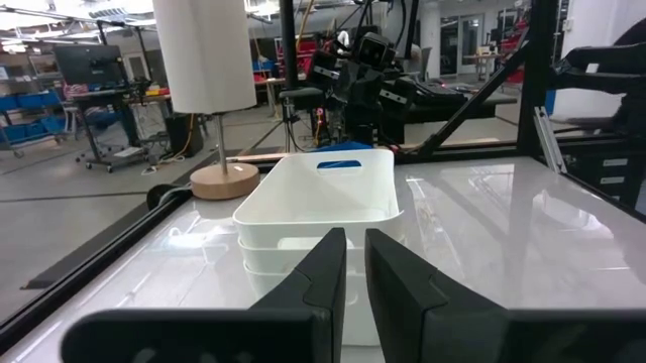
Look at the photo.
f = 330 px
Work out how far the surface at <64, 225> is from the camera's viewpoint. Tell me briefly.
Around 2.332 m.

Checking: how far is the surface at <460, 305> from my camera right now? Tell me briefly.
Looks like 0.059 m.

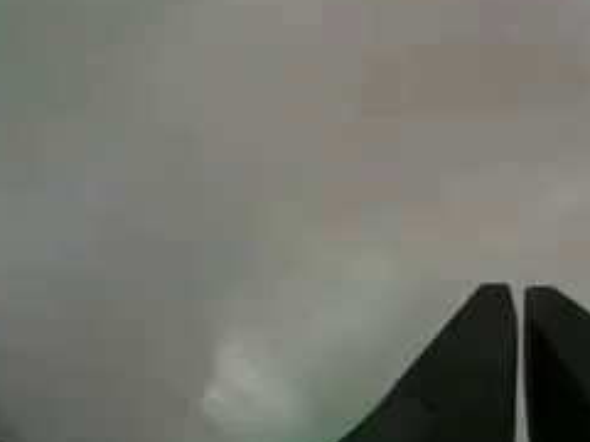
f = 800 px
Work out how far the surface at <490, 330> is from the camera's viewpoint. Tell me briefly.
Around 0.088 m.

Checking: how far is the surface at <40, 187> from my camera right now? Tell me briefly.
Looks like 0.314 m.

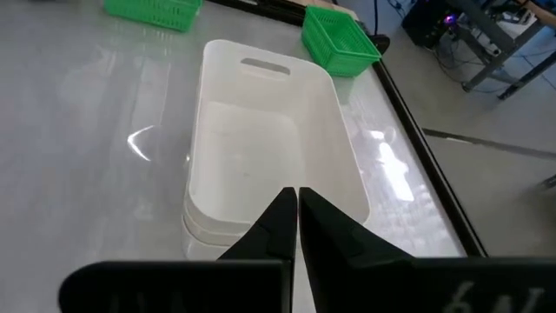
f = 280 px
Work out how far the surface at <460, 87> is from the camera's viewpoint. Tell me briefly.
Around 3.088 m.

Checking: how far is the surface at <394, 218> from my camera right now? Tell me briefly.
Looks like 0.399 m.

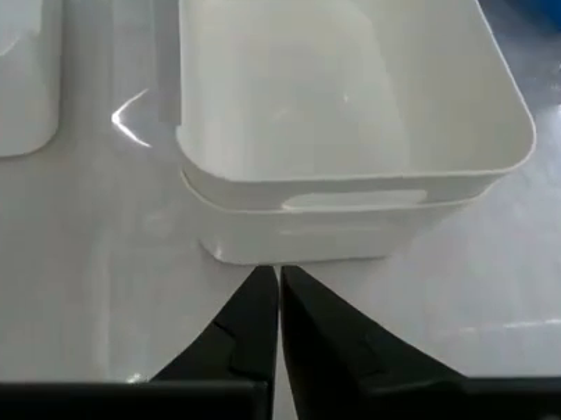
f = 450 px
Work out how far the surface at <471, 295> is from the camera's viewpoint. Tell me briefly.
Around 0.262 m.

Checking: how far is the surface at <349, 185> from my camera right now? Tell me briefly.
Looks like 0.172 m.

